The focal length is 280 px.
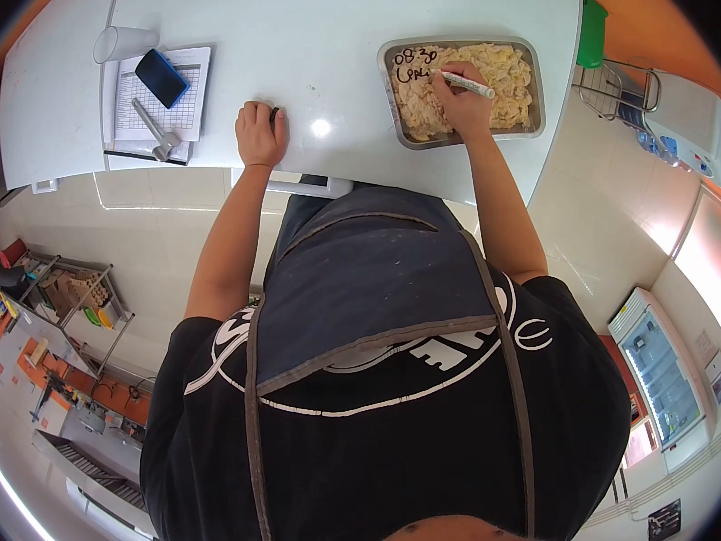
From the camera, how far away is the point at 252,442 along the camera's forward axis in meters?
0.145

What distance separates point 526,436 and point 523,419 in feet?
0.040

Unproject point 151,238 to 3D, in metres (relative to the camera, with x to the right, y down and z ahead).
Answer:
(-1.571, -0.259, 1.637)

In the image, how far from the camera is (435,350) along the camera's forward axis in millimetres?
176

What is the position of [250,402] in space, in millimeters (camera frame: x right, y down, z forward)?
(-74, 89, 161)

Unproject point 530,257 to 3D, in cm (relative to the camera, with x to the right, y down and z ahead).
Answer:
(27.4, -2.3, 38.5)

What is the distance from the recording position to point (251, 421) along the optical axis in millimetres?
153

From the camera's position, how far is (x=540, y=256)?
38.4cm

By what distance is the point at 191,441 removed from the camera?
0.462 ft

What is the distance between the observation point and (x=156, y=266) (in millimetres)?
1806

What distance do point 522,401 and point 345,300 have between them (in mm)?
140

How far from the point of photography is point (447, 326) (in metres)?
0.156

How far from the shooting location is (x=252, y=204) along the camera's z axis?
0.443 m

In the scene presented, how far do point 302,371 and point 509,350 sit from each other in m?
0.133

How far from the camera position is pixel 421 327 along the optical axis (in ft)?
0.508
